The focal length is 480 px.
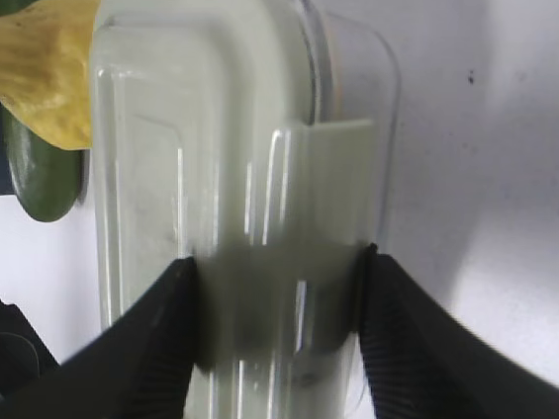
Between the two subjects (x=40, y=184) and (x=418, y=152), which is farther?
(x=40, y=184)

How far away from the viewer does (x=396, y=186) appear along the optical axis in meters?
0.155

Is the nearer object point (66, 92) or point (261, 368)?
point (261, 368)

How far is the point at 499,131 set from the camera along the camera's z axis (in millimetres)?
128

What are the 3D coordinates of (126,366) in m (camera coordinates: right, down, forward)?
(-0.023, 0.023, 0.074)

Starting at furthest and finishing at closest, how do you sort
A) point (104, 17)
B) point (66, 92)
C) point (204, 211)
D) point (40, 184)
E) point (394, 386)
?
1. point (40, 184)
2. point (66, 92)
3. point (104, 17)
4. point (204, 211)
5. point (394, 386)

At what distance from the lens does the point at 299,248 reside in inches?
4.09

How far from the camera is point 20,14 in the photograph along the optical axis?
0.643ft

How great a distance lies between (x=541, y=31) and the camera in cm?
11.7

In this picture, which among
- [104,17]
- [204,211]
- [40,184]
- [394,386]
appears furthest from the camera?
[40,184]

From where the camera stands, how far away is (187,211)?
0.121m

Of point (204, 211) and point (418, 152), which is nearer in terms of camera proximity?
point (204, 211)

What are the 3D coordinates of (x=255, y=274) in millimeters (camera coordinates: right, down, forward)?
(-5, 15, 110)

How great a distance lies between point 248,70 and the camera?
103mm

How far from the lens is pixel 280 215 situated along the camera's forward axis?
0.335 feet

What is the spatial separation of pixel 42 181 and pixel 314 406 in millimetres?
251

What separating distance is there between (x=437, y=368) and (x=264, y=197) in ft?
0.159

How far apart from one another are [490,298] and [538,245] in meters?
0.022

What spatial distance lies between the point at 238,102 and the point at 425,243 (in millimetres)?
79

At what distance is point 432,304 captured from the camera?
0.304 ft

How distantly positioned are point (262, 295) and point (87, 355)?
0.042 metres

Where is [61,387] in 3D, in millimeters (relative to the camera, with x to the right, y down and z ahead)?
(-29, 24, 68)
